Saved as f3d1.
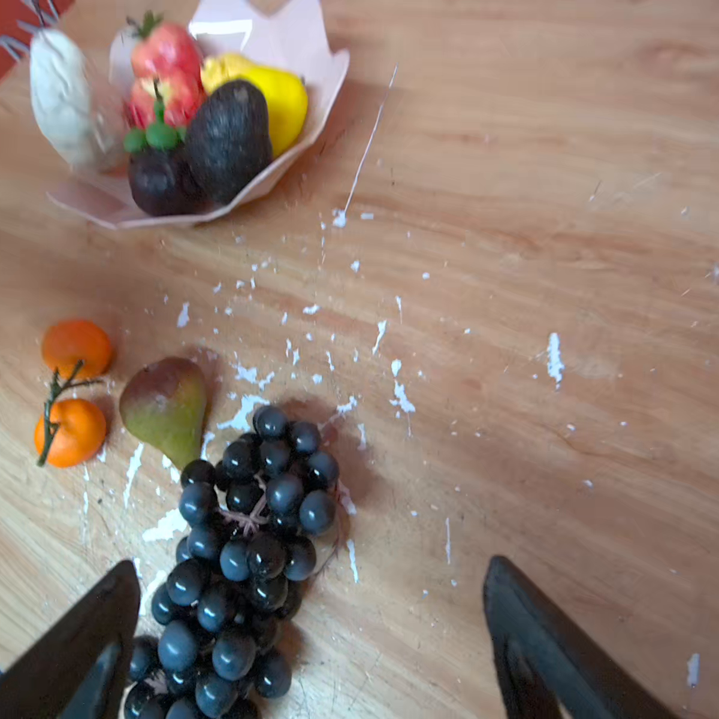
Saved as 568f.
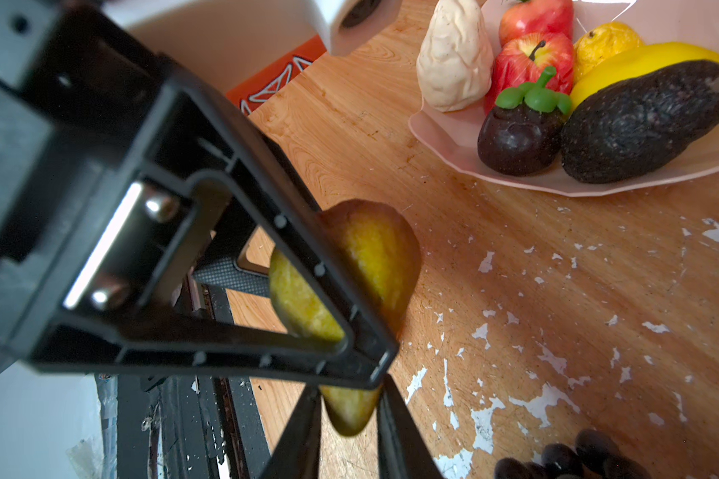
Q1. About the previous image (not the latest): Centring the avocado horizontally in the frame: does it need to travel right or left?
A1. Right.

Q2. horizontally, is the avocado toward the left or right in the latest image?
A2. Right.

